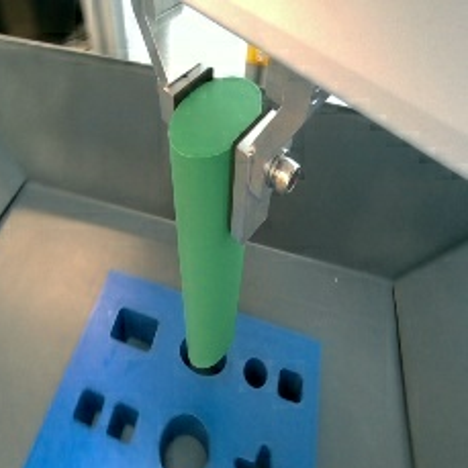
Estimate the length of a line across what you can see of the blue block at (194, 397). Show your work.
Real size ~ 23.7 cm
Edge pixels: (56, 397), (317, 397)
Size in the image = 317 - 56 = 261 px
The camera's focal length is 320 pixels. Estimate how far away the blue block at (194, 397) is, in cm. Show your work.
Depth = focal length * real size / size in the image = 320 * 23.7 / 261 = 29.1 cm
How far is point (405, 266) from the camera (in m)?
0.399
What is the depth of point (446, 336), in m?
0.332
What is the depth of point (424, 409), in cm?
31.8
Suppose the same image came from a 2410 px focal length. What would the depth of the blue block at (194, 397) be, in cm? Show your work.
Depth = focal length * real size / size in the image = 2410 * 23.7 / 261 = 218.8 cm
